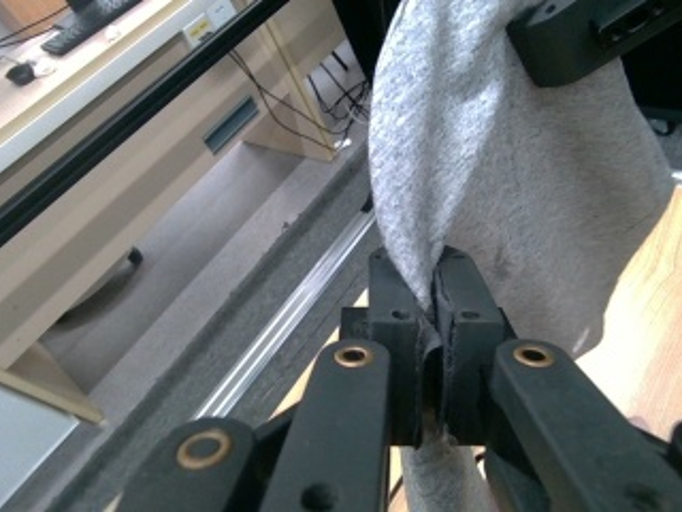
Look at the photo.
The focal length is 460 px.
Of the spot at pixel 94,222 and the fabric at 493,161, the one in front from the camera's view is the fabric at 493,161.
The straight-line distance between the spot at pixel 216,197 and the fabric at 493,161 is 1.84m.
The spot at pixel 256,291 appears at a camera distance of 1.46m.
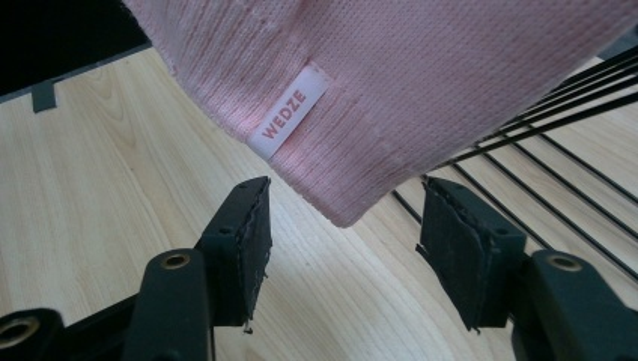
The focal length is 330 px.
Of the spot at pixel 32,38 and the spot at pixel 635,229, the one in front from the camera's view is the spot at pixel 635,229.
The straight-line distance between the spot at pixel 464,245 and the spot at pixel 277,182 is 0.22m.
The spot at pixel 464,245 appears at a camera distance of 0.08m.
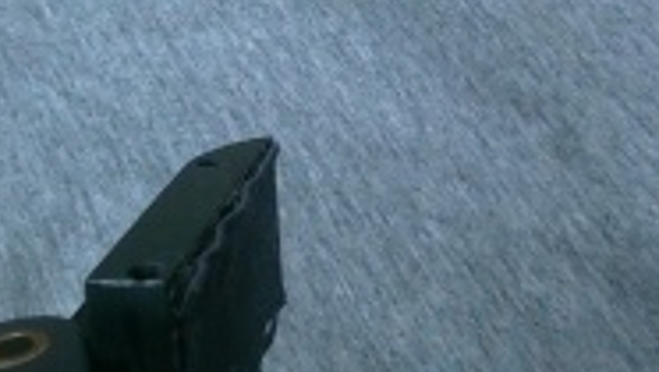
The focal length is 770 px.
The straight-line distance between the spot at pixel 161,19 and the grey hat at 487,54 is 0.06m.
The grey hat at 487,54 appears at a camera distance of 0.14m.
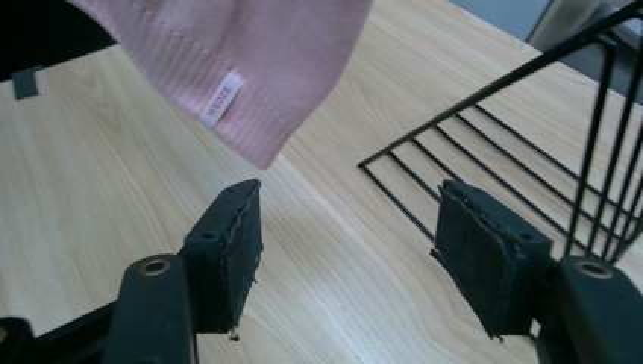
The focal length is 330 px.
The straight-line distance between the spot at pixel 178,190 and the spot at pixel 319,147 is 0.13m.
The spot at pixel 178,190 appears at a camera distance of 0.28m.
